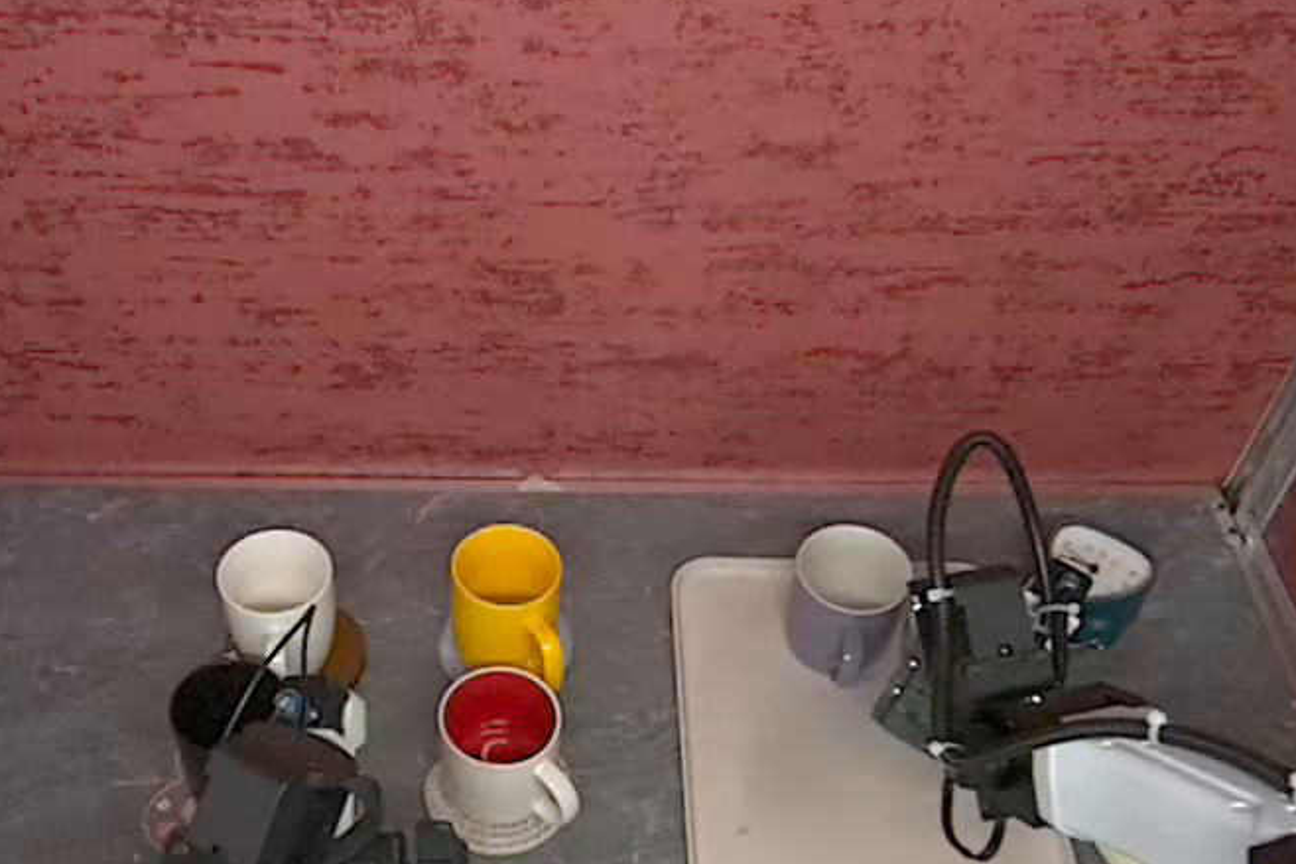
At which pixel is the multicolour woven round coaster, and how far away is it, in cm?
(528, 835), 101.9 cm
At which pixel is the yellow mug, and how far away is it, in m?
(503, 577), 1.082 m
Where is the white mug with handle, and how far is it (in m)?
(276, 585), 1.070 m
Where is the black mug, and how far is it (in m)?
(209, 701), 0.951 m
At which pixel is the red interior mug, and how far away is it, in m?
(499, 727), 1.037 m
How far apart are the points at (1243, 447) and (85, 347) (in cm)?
98.9
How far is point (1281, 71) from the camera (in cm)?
97.0
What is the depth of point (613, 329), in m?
1.131
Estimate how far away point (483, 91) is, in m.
0.975
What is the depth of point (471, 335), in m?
1.139
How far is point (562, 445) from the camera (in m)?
1.240
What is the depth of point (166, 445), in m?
1.246
